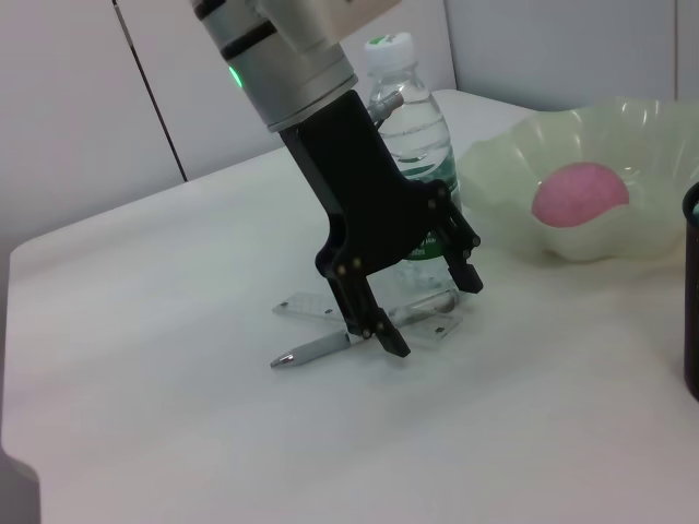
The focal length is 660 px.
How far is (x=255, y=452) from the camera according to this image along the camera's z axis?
389 millimetres

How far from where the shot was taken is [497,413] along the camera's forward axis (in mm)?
371

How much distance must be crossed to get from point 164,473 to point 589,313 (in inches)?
11.05

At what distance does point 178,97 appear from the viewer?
32.37 inches

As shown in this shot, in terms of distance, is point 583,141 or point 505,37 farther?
point 505,37

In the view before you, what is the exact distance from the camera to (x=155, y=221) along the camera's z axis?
75.3 centimetres

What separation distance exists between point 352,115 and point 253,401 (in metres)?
0.201

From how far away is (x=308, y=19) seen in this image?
0.302 metres

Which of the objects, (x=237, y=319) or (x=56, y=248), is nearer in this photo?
(x=237, y=319)

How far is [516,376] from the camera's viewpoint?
394mm

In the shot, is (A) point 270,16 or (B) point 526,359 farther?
(B) point 526,359

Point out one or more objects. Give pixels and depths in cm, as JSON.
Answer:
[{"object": "peach", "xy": [580, 193], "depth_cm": 46.1}, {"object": "pen", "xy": [328, 347], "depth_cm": 45.2}, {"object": "fruit plate", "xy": [590, 164], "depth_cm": 47.9}, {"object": "bottle", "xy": [410, 137], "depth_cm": 44.1}]

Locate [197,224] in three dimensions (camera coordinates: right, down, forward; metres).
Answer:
(-0.173, -0.043, 0.719)

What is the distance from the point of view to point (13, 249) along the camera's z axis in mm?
810

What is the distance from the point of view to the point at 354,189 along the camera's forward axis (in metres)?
0.349

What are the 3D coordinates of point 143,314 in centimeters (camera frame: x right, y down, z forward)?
(-18.2, 4.4, 56.7)

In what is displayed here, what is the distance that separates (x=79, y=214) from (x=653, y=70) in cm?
66.3

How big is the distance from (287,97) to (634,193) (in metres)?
0.340
